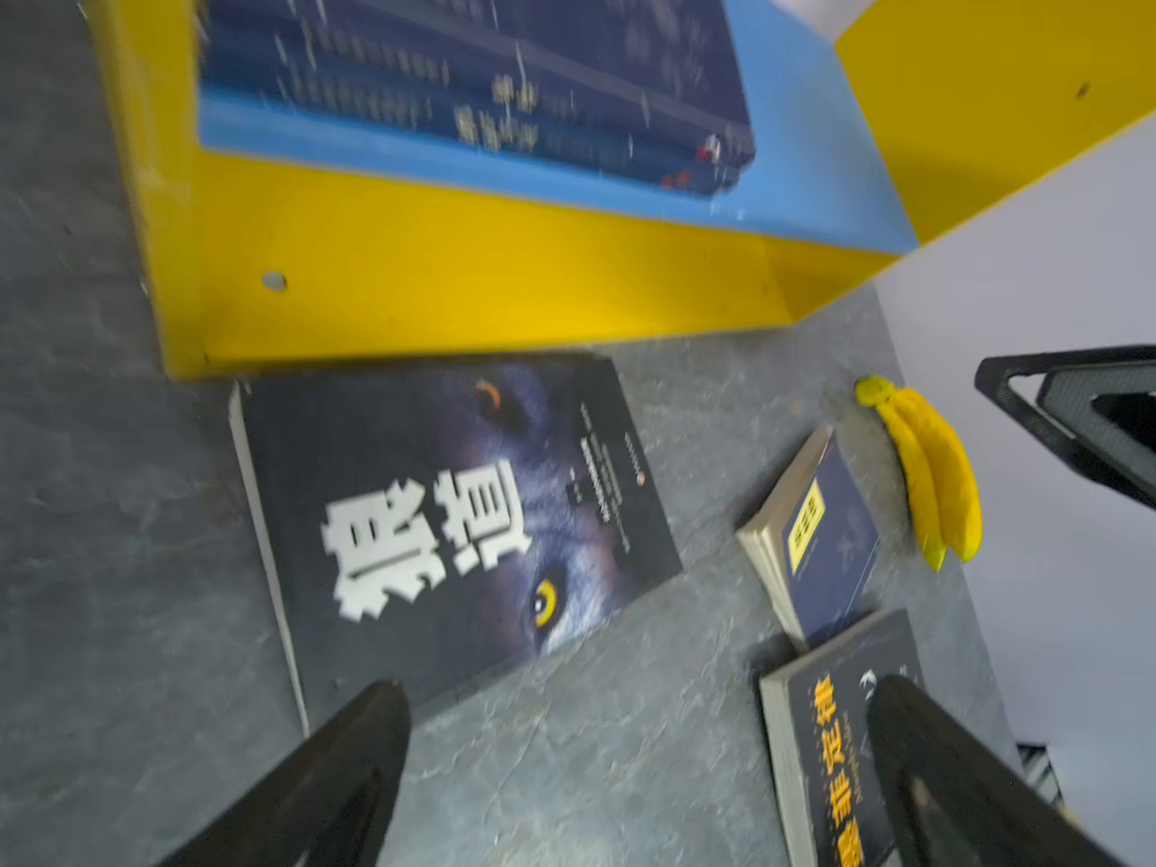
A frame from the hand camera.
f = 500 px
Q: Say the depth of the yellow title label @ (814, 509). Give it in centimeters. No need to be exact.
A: Around 44 cm.
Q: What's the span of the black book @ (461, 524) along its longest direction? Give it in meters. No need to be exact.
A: My estimate is 0.21 m.
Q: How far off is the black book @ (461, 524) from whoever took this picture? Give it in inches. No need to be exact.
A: Somewhere near 10 in.
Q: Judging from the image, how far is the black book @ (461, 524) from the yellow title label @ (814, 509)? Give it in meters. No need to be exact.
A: Estimated: 0.31 m.
